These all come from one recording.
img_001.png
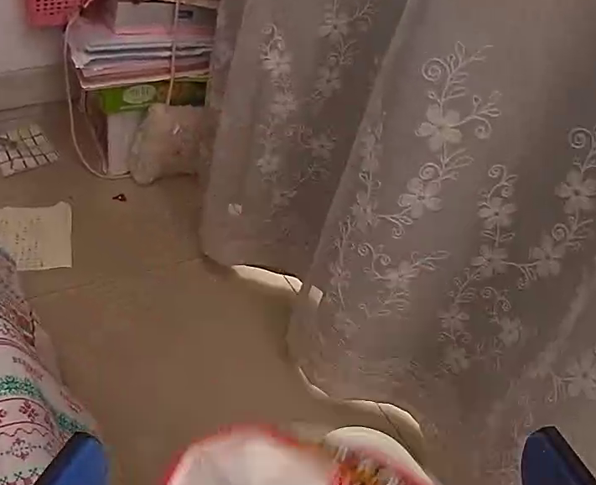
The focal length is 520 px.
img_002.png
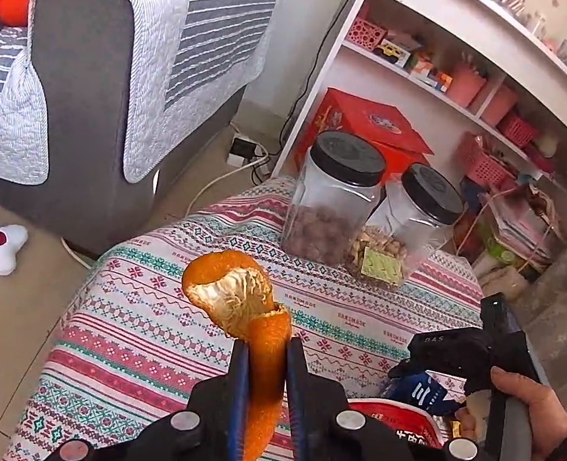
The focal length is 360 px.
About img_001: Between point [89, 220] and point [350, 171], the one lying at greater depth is point [89, 220].
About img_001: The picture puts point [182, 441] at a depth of 0.599m.
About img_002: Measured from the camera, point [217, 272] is 0.108m away.
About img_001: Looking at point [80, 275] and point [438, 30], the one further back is point [80, 275].
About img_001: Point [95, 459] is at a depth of 0.096m.
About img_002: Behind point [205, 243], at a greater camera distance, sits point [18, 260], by 0.100m.
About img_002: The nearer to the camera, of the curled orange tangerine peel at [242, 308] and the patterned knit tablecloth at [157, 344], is the curled orange tangerine peel.
